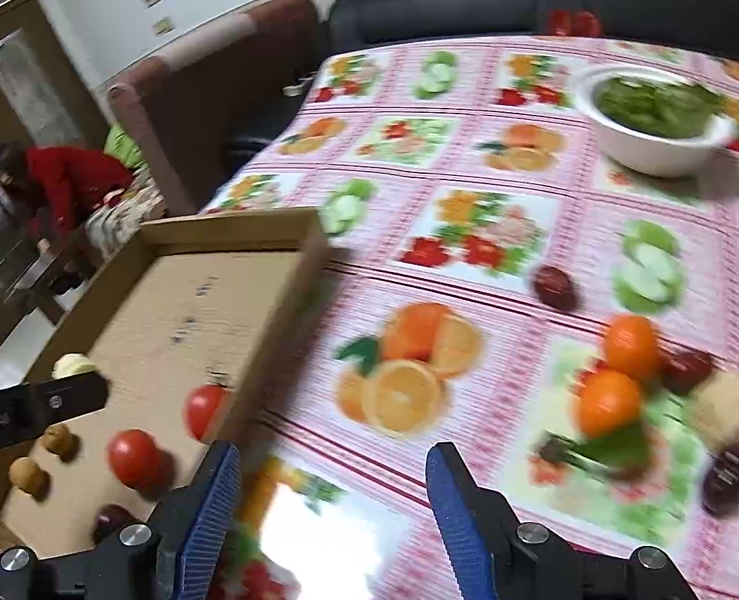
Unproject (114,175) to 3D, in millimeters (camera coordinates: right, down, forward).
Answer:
(-1318, -692, 1933)

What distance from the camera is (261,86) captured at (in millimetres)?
1464

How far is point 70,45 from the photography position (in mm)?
2265

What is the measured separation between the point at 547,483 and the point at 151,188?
6.553 feet

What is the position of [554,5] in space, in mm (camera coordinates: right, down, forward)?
(591, -926, 1026)

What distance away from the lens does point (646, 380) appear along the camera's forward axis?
0.171 m

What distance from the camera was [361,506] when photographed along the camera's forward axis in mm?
187

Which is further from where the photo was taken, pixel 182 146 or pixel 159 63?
pixel 182 146

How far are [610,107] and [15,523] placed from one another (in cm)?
57.0

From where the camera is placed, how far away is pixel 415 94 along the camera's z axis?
0.470 m

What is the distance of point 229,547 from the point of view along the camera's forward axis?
183 mm

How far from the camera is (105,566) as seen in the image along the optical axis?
0.188 ft

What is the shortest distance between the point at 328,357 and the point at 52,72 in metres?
3.489

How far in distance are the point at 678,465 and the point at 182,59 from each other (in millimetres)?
1520

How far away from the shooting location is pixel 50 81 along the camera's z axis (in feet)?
7.364

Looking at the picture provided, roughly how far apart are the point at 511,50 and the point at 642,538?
0.499 meters

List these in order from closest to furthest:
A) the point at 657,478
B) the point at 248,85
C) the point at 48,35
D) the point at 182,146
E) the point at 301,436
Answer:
the point at 657,478, the point at 301,436, the point at 182,146, the point at 248,85, the point at 48,35

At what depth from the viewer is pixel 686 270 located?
8.92 inches

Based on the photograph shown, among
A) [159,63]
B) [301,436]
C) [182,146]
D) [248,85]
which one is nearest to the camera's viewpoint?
[301,436]

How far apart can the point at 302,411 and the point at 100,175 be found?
2.253m

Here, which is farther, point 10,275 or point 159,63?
point 10,275

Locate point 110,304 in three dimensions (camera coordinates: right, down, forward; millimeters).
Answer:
(-236, 0, 347)

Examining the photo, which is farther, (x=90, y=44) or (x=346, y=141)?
(x=90, y=44)
